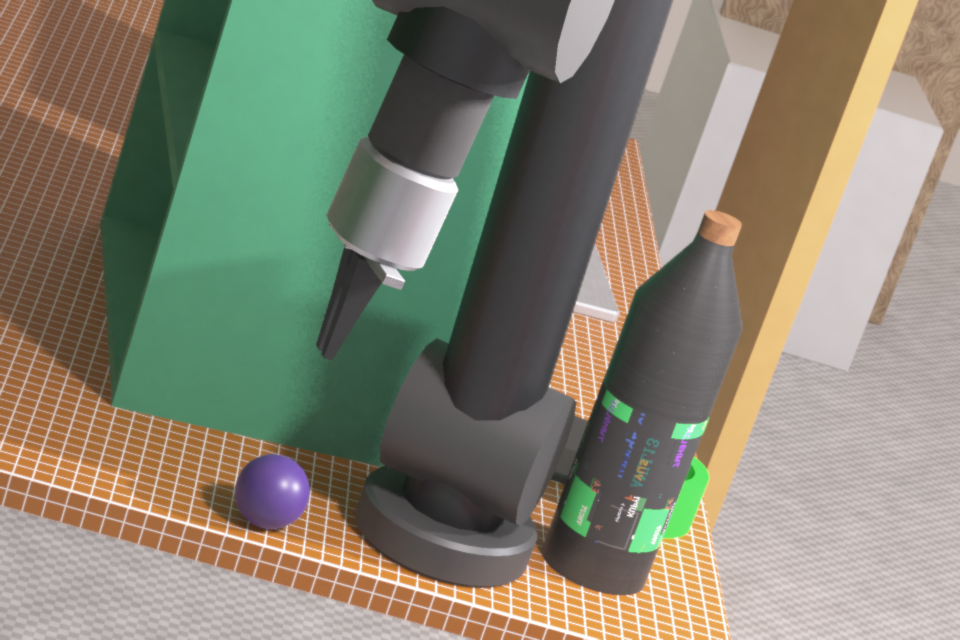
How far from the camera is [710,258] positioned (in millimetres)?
2151

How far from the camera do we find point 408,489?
2.183 meters

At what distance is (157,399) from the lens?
225.9cm

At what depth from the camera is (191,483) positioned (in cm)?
217.3

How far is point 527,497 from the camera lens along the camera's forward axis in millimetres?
2154

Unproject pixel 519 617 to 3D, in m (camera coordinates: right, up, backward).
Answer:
(0.030, -0.226, -2.142)

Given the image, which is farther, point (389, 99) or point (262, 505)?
point (262, 505)

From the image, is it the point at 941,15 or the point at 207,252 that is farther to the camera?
the point at 941,15

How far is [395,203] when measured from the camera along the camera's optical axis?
1599 millimetres

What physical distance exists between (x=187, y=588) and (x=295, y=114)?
1.751 meters

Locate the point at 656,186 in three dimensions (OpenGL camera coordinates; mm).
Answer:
(353, 267, -5635)

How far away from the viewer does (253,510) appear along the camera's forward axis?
2.116 meters

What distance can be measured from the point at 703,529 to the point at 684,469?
8.19 inches

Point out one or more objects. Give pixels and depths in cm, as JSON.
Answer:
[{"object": "bottle", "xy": [649, 416], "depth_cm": 217.1}]

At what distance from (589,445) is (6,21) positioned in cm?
113.3

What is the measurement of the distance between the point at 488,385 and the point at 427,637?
184.9 centimetres

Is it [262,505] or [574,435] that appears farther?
[574,435]

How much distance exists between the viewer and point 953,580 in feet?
15.413
